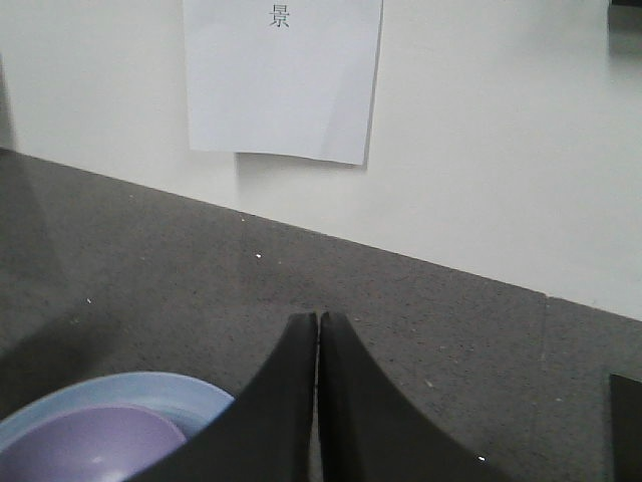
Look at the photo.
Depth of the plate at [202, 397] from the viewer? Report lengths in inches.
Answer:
around 15.5 in
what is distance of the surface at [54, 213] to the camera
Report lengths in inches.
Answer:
around 26.7 in
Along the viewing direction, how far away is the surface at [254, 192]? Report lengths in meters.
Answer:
around 0.675 m
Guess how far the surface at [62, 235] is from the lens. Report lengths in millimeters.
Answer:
around 632 mm
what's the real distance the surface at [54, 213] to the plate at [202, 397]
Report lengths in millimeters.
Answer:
around 416 mm
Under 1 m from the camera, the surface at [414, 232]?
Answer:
yes
